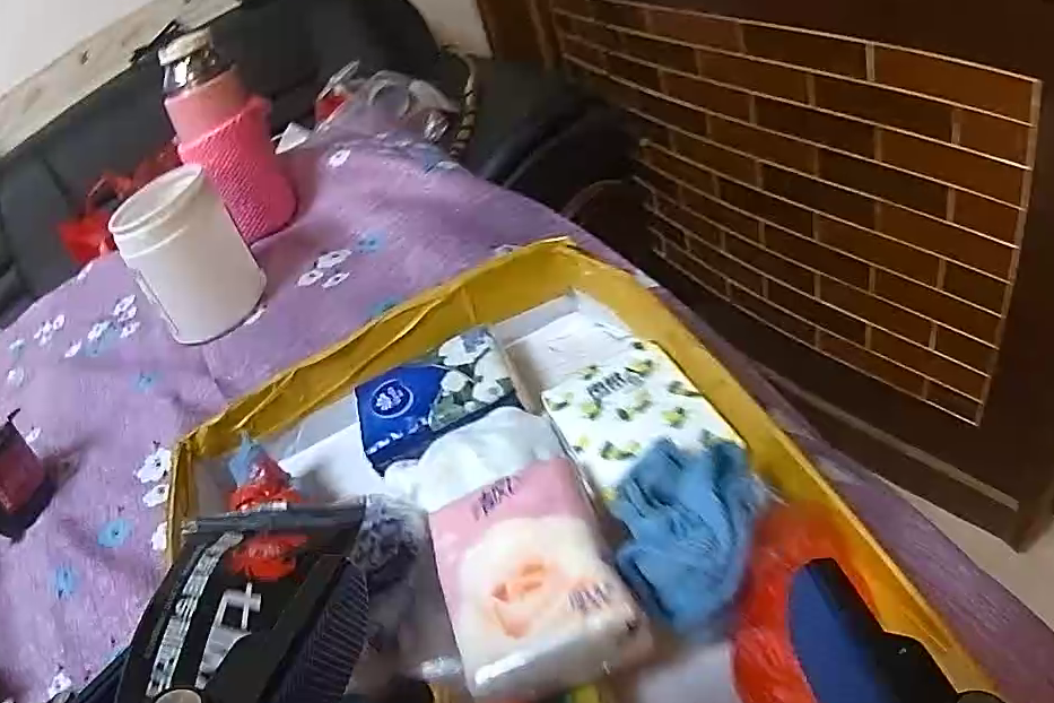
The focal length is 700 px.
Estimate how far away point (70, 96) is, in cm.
126.5
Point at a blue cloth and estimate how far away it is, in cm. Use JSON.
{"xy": [682, 504], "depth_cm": 20.9}
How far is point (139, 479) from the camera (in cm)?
36.0
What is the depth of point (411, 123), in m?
1.25
